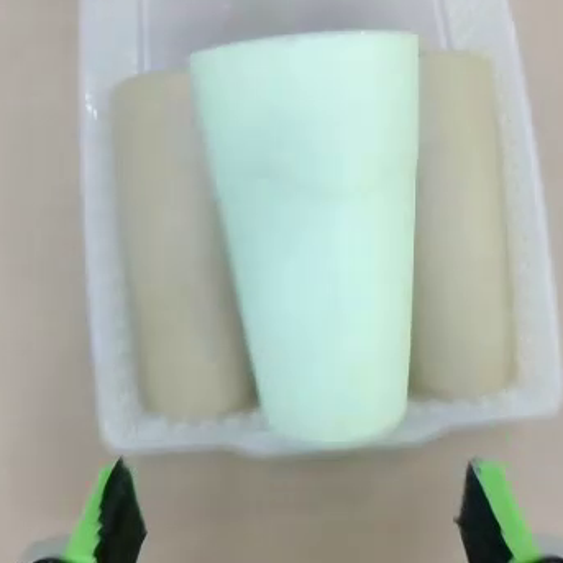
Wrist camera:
depth to the mint green cup - 18 cm.
true width of the mint green cup - 7 cm.
